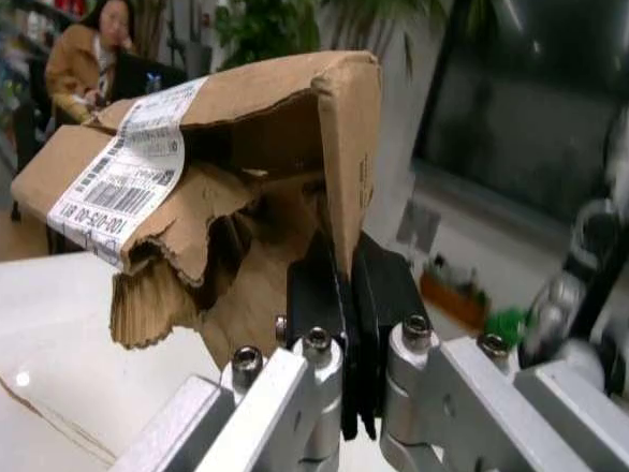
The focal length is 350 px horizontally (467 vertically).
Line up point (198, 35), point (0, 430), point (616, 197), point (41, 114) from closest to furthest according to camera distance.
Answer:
point (0, 430), point (616, 197), point (41, 114), point (198, 35)

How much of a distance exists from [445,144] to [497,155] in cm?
29.9

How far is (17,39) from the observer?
2701 millimetres

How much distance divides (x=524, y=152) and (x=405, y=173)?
0.744 m

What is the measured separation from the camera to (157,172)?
0.146 metres

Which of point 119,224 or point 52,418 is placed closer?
point 119,224

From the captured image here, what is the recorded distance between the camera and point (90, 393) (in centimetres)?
40.5

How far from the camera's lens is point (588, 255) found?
75.8 cm

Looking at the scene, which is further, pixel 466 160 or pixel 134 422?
pixel 466 160

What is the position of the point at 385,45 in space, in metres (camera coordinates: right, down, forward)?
(0.481, -0.969, 2.400)

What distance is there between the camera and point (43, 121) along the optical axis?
72.86 inches

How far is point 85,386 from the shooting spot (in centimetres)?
41.0

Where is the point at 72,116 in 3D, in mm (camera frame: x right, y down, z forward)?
(-1139, -422, 1585)

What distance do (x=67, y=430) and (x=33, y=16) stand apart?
3.122 metres

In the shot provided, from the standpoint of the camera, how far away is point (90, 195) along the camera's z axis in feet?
0.502

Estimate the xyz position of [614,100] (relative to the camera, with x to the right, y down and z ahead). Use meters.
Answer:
(1.453, -0.493, 1.746)

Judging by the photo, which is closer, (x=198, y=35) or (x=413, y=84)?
(x=413, y=84)

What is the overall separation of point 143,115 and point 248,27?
2635mm

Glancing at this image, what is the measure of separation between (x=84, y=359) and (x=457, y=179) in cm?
213.1

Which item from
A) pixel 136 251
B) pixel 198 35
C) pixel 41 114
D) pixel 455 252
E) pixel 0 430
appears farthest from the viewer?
pixel 198 35

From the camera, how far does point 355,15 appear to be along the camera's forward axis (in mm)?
2421

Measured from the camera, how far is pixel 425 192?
241.4 cm

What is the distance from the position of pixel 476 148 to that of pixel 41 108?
97.17 inches
